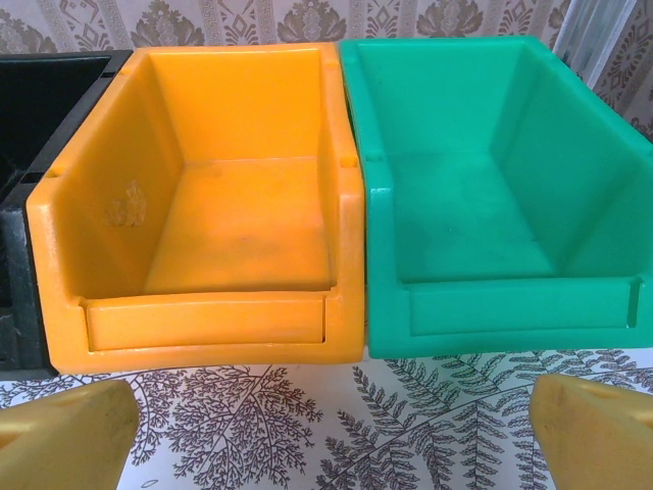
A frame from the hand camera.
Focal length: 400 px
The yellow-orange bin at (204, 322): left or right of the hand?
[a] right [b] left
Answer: b
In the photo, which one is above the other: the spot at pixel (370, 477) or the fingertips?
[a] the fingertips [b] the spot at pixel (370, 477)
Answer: a
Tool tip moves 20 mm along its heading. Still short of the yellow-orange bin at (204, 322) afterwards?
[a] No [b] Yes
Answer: b
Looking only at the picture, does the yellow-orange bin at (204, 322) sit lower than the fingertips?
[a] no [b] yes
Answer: a
